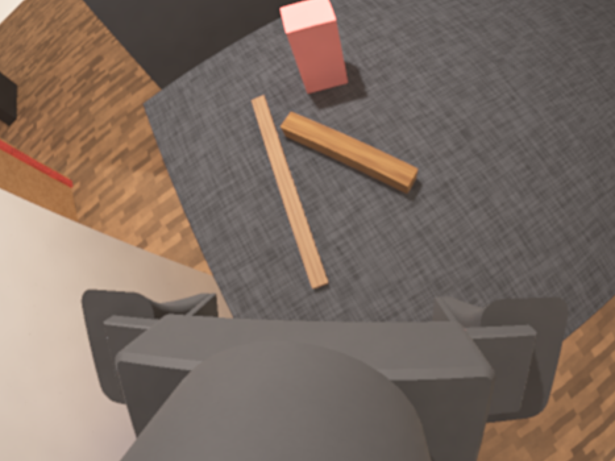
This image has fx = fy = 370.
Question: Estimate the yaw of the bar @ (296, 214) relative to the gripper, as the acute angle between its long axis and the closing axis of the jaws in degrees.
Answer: About 69 degrees

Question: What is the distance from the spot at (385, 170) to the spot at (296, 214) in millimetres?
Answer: About 111 millimetres

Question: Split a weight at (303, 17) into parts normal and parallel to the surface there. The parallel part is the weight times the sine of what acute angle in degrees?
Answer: About 0 degrees

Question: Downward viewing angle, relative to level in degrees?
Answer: About 70 degrees

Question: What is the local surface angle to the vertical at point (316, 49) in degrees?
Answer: About 0 degrees

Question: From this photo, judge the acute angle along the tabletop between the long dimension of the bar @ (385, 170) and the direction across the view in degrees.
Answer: About 32 degrees

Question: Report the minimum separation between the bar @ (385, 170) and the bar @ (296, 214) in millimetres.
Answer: About 8 millimetres

